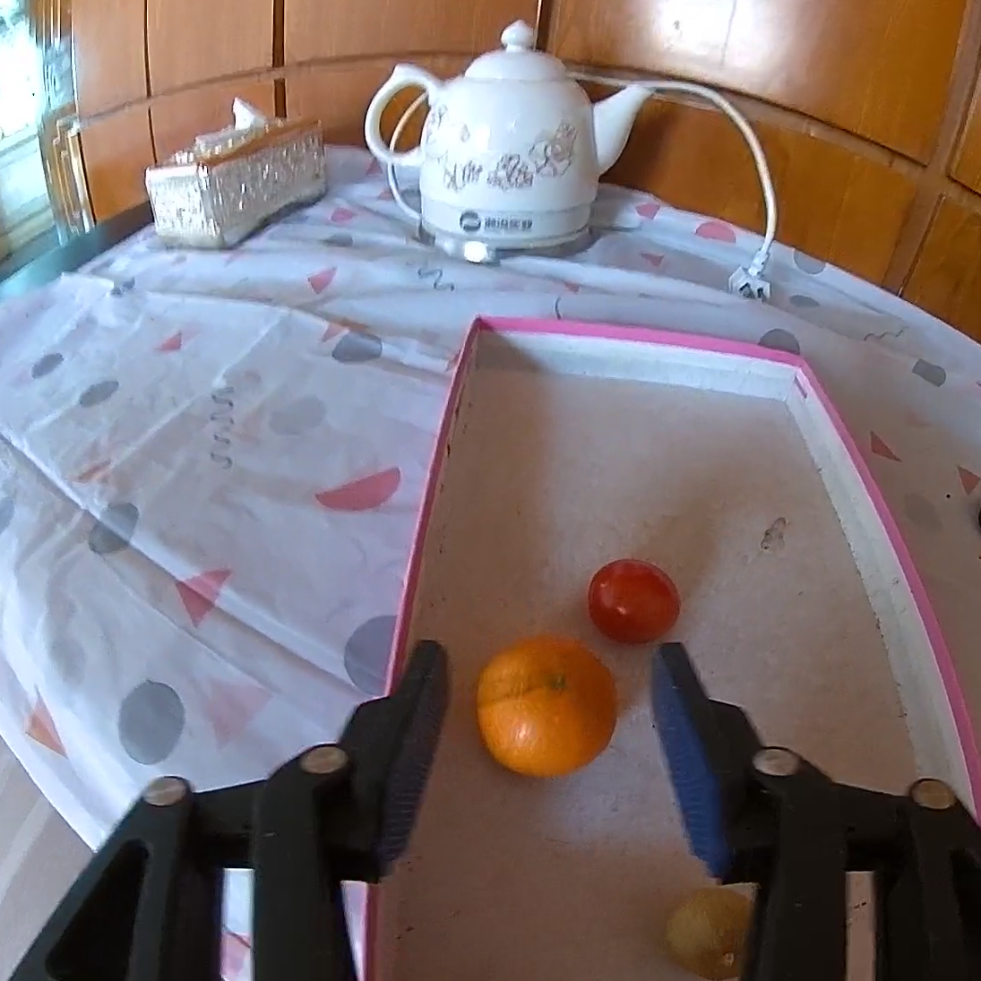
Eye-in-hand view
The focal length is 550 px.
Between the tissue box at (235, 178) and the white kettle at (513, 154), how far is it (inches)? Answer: 10.8 inches.
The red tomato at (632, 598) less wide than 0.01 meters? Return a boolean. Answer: False
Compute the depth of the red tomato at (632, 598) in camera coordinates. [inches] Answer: 6.9 inches.
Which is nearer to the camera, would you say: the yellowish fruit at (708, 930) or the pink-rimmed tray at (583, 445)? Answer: The yellowish fruit.
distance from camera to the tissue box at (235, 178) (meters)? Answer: 0.384 meters.
